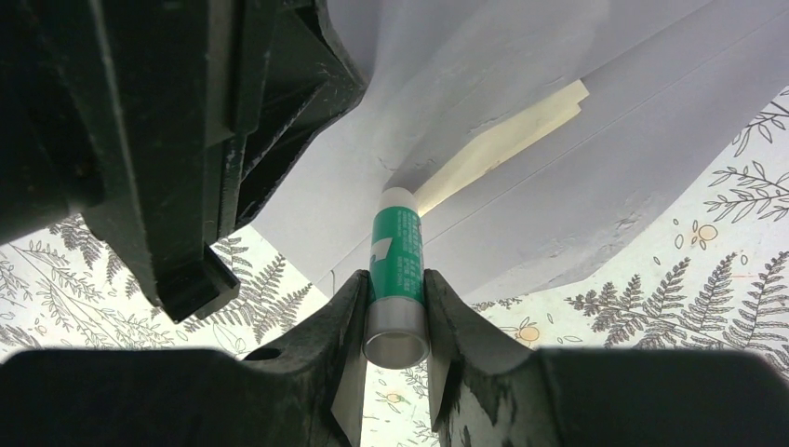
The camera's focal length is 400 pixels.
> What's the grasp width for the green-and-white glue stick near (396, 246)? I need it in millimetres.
17
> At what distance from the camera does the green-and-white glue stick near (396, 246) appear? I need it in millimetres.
139
